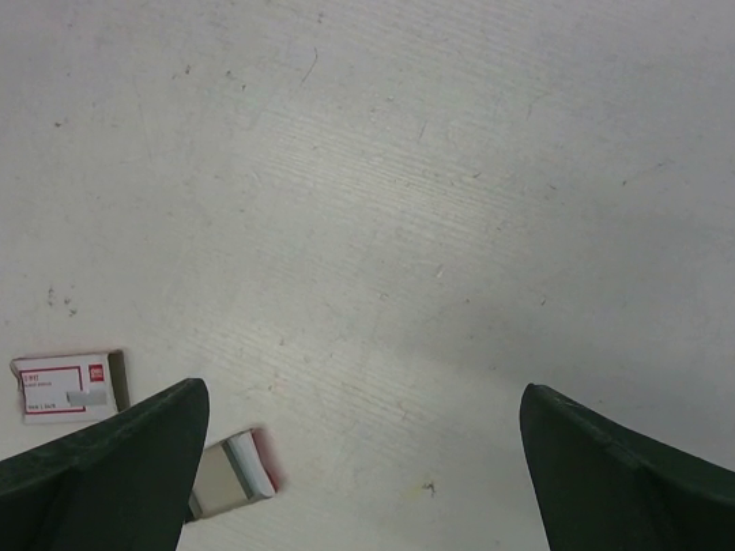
<question>Right or left: which way to slide the gripper toward the red-and-white box seen at (70, 387)?</question>
<answer>left</answer>
<question>In gripper-forward terms, how far away is the red-and-white box seen at (70, 387) from the tips, in m?</question>
<answer>0.088</answer>
